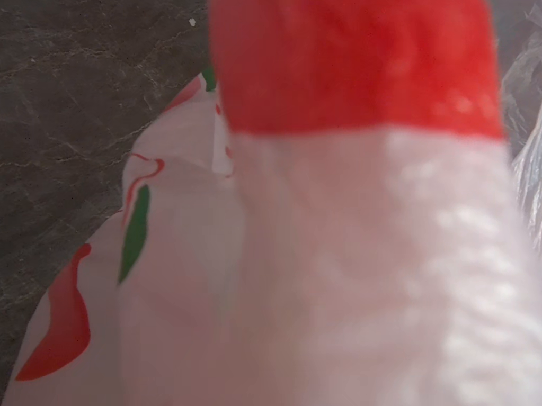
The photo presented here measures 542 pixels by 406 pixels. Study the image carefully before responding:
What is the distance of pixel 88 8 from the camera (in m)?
0.293

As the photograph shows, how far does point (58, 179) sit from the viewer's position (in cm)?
24.3

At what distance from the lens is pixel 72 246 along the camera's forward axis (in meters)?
0.234

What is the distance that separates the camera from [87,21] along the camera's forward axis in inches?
11.39

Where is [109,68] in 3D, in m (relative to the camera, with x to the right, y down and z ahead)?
(-0.110, -0.088, 0.283)

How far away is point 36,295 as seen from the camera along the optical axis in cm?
21.9

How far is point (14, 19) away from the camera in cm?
26.7

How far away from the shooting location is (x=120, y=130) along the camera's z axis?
270mm

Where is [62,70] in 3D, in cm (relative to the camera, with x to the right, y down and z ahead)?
(-13.2, -8.1, 26.9)

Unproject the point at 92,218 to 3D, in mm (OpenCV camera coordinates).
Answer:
(-106, 10, 243)

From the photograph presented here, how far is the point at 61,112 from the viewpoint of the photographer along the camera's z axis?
25.8 centimetres

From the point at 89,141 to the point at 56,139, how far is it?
0.017 metres

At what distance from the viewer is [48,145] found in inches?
9.77
